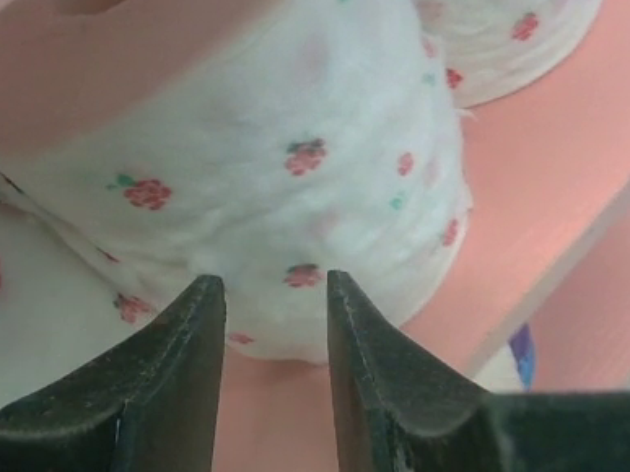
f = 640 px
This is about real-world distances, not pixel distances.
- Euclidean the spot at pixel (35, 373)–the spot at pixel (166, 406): 9.3 centimeters.
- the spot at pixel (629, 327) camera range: 33.2 centimeters.
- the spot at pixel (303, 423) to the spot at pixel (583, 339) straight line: 20.6 centimeters.
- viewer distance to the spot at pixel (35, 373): 16.0 centimeters.
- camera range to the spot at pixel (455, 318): 18.8 centimeters.
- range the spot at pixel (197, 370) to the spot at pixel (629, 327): 29.1 centimeters.
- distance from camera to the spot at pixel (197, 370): 10.5 centimeters.
